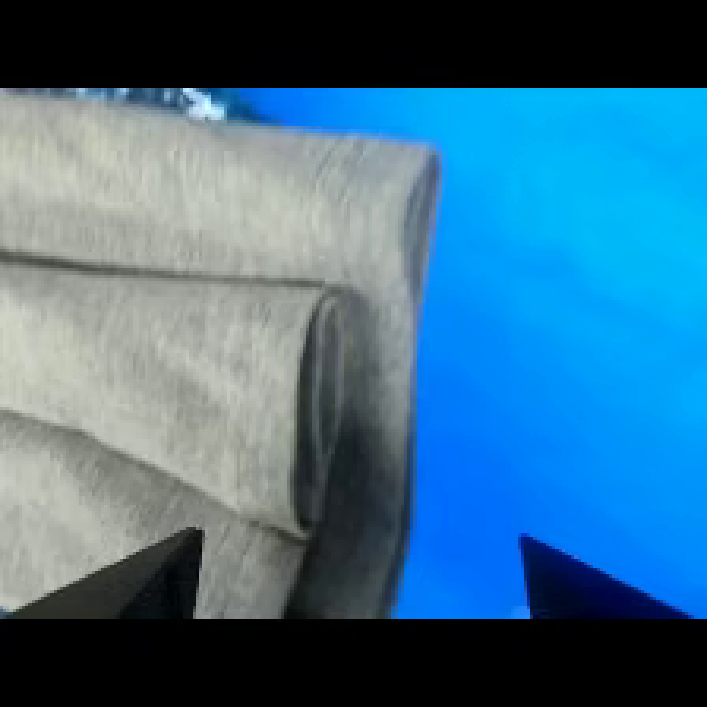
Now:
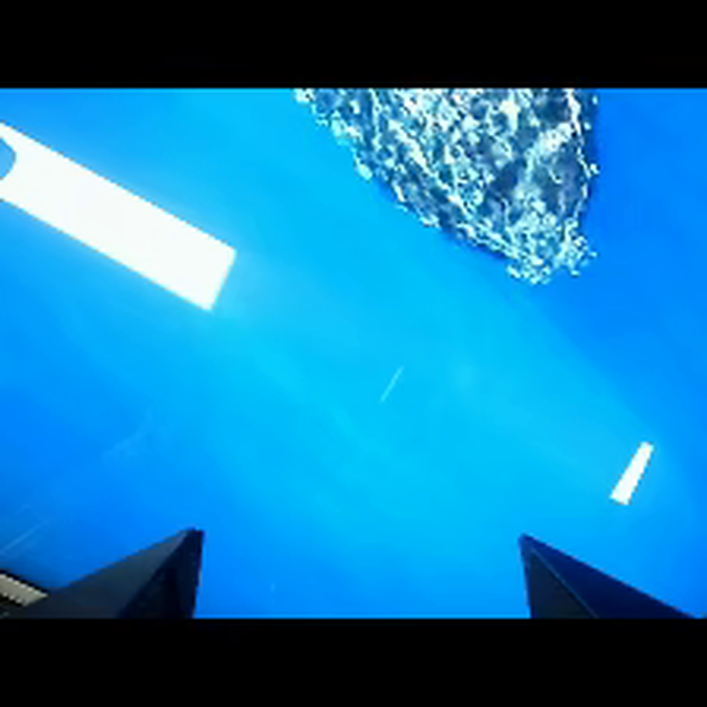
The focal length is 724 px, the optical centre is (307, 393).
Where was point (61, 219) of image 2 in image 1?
out of view
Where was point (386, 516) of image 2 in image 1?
out of view
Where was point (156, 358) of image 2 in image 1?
out of view
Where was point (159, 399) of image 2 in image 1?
out of view
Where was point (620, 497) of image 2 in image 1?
out of view
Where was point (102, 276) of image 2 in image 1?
out of view
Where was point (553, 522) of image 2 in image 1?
out of view
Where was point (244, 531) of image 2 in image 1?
out of view
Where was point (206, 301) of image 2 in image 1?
out of view
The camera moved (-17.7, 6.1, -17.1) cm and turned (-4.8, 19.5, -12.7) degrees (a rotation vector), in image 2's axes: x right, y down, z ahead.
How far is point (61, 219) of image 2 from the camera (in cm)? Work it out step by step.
In image 1: out of view, so can't triangulate
Estimated depth ≈ 37.4 cm
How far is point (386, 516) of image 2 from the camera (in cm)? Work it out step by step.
In image 1: out of view, so can't triangulate
Estimated depth ≈ 40.7 cm
